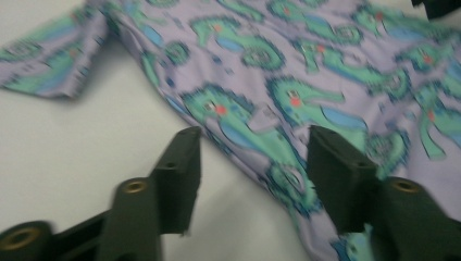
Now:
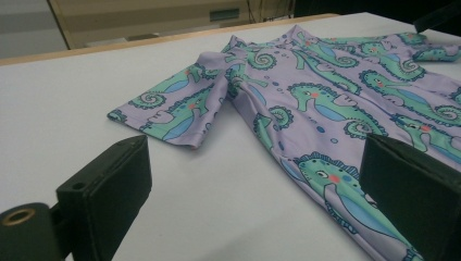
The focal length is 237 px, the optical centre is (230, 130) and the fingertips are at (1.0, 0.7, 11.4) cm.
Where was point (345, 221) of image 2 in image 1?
[223, 145]
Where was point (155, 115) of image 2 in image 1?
[26, 68]
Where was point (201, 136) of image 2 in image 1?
[75, 83]
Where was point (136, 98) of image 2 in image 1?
[1, 51]
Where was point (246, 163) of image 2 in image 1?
[130, 105]
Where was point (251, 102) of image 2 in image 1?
[135, 39]
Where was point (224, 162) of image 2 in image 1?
[106, 107]
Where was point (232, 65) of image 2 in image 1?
[124, 4]
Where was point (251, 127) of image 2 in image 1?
[141, 67]
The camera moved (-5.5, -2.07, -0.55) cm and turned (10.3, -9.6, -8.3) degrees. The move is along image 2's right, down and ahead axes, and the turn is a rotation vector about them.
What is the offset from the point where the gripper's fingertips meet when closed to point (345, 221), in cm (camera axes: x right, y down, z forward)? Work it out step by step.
Match in image 1: (223, 145)
Lens distortion: small
Without the rotation = (223, 145) rotated by (-10.3, 9.6, 8.3) degrees = (258, 191)
Disparity in x = 258 - 345 = -87 px
Pixels from centre = 258 - 230 = 28 px
Depth = (focal length × move right - pixels from centre × move ahead) / disparity = (237 × (-5.5) - 28 × (-0.55)) / (-87) = (-1303.5 - (-15.4)) / (-87) = -1288.1 / (-87) = 14.8 cm
Right of the camera = (x - centre x) × depth / focal length = (345 - 230) × 14.8 / 237 = 7.2 cm
Down from the camera = (y - centre y) × depth / focal length = (221 - 130) × 14.8 / 237 = 5.7 cm
Offset = (right, down, depth) - fingertips = (7.2, 5.7, 14.8) - (1.0, 0.7, 11.4) = (6.2, 5.0, 3.4) cm
Would closing now pinch that exact spot? no
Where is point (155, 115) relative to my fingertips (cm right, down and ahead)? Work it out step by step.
Match in image 1: (26, 68)
Lens distortion: small
Without the rotation = (26, 68) rotated by (-10.3, 9.6, 8.3) degrees = (99, 94)
Disparity in x = 99 - 155 = -56 px
Pixels from centre = 99 - 230 = -131 px
Depth = (focal length × move right - pixels from centre × move ahead) / disparity = (237 × (-5.5) - (-131) × (-0.55)) / (-56) = (-1303.5 - 72.05) / (-56) = -1375.55 / (-56) = 24.6 cm
Right of the camera = (x - centre x) × depth / focal length = (155 - 230) × 24.6 / 237 = -7.8 cm
Down from the camera = (y - centre y) × depth / focal length = (115 - 130) × 24.6 / 237 = -1.6 cm
Offset = (right, down, depth) - fingertips = (-7.8, -1.6, 24.6) - (1.0, 0.7, 11.4) = (-8.8, -2.3, 13.2) cm
Would closing now pinch that exact spot? no
